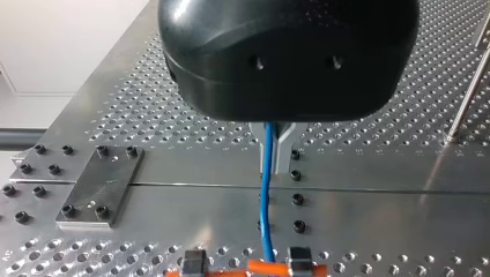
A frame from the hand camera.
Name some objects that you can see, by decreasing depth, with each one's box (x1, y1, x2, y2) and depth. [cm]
1. metal rod: [0, 128, 46, 151], 44.7 cm
2. black bolt: [34, 144, 46, 155], 37.6 cm
3. black bolt: [61, 145, 73, 155], 37.3 cm
4. black bolt: [96, 145, 109, 157], 36.2 cm
5. black bolt: [126, 145, 138, 157], 36.1 cm
6. black bolt: [20, 163, 32, 174], 35.4 cm
7. black bolt: [49, 164, 60, 175], 35.1 cm
8. black bolt: [290, 170, 302, 181], 34.1 cm
9. metal rod: [446, 48, 490, 142], 33.4 cm
10. black bolt: [2, 185, 16, 196], 33.0 cm
11. black bolt: [32, 186, 46, 197], 32.9 cm
12. gray metal bracket: [55, 147, 144, 227], 32.1 cm
13. black bolt: [292, 194, 304, 205], 31.3 cm
14. black bolt: [15, 211, 29, 224], 30.6 cm
15. black bolt: [61, 204, 76, 218], 30.3 cm
16. black bolt: [95, 205, 109, 218], 30.0 cm
17. black bolt: [292, 220, 306, 233], 29.5 cm
18. metal plate: [0, 184, 490, 277], 28.9 cm

